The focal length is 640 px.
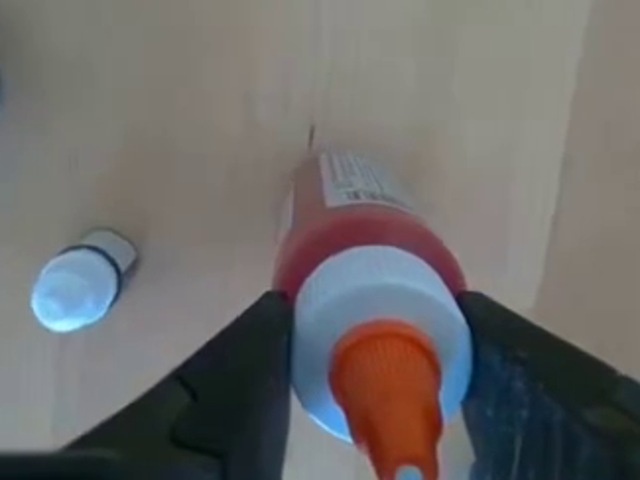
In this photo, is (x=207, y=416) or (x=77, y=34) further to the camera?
(x=77, y=34)

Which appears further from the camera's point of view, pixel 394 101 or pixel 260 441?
pixel 394 101

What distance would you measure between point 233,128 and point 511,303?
0.097 m

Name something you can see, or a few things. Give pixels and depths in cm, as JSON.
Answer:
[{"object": "small red food coloring bottle", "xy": [349, 233], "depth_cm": 10.7}, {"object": "white shoulder", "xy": [365, 311], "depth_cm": 9.2}, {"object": "tiny white-capped bottle", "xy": [81, 280], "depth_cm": 14.8}]

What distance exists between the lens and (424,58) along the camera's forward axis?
0.591 ft

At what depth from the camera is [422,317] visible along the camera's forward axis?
9.1 centimetres

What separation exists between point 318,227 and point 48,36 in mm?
107

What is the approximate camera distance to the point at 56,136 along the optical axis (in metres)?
0.174

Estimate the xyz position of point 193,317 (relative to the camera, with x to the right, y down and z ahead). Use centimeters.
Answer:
(-3.7, 2.3, 18.7)

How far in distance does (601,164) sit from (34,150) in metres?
0.163

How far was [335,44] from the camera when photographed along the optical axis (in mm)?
177

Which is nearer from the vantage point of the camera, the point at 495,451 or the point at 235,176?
the point at 495,451

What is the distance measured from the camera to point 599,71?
0.609 ft

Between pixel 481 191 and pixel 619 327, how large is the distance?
0.062 metres

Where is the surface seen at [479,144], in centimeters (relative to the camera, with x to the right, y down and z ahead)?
(4.6, -2.8, 18.6)

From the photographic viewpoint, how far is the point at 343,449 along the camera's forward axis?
0.199 meters

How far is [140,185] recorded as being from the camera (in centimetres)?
17.9

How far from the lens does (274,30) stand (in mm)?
175
